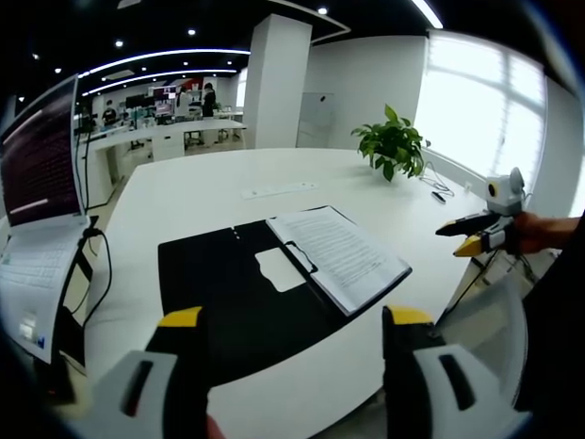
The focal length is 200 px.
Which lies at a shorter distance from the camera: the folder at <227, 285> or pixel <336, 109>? The closer one is the folder at <227, 285>.
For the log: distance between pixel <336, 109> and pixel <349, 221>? The distance is about 312 cm.
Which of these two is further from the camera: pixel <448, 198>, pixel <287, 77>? Looks like pixel <287, 77>.
